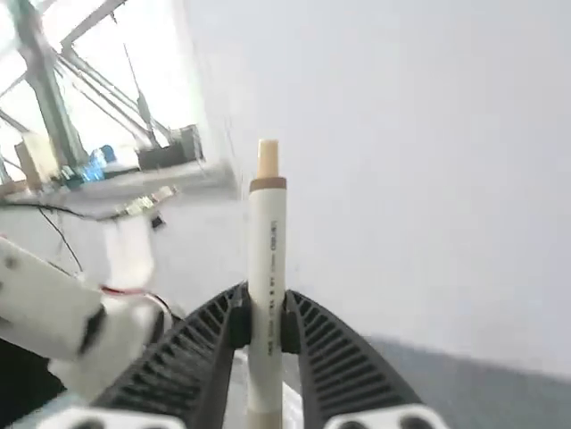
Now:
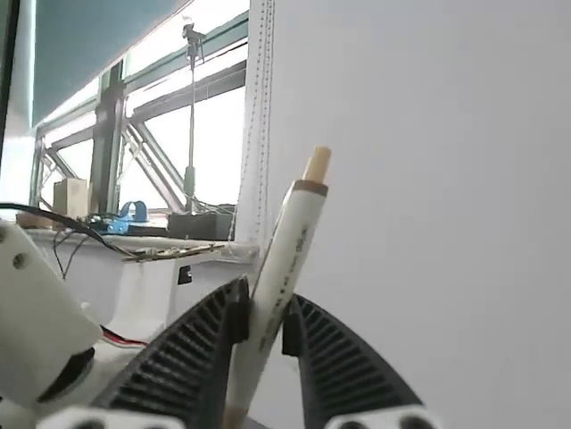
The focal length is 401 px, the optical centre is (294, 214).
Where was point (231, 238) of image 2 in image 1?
[202, 159]
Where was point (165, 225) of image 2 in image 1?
[136, 161]
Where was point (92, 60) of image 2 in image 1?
out of view
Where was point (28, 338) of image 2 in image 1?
[42, 299]
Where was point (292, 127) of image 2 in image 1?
[232, 34]
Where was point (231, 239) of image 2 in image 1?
[202, 160]
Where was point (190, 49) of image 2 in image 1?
out of view
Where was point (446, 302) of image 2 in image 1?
[403, 179]
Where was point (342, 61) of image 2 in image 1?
out of view
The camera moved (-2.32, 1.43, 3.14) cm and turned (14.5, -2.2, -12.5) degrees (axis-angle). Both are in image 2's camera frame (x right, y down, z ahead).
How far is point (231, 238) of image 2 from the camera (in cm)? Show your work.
In image 1: (202, 159)
Lens distortion: small
Corrected for the turn = (202, 159) rotated by (-14.5, 2.2, 12.5) degrees = (222, 244)
Parallax in x = 222 - 231 = -9 px, too small to triangulate
Estimated depth: about 73.4 cm
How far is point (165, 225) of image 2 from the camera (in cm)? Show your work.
In image 1: (136, 161)
Lens distortion: small
Corrected for the turn = (136, 161) rotated by (-14.5, 2.2, 12.5) degrees = (159, 232)
Parallax in y = 232 - 225 = 7 px, too small to triangulate
Estimated depth: about 88.9 cm
